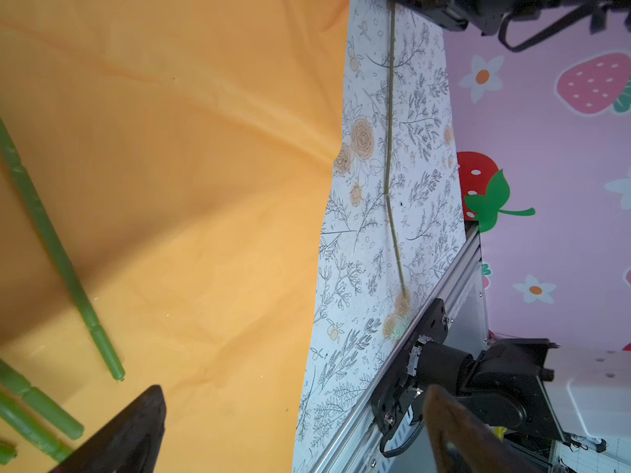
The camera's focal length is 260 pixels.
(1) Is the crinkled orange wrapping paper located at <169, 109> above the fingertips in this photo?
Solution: Yes.
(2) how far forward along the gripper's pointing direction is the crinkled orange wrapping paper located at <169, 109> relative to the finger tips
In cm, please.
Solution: 11.1 centimeters more.
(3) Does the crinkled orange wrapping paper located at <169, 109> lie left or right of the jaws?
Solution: For the crinkled orange wrapping paper located at <169, 109>, it's left.
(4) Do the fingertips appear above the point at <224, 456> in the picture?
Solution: Yes.
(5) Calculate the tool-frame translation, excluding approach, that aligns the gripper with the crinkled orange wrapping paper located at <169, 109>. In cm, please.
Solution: The alignment correction needed for the crinkled orange wrapping paper located at <169, 109> in the end effector's frame is 7.2 centimeters to the left and 8.6 centimeters up.
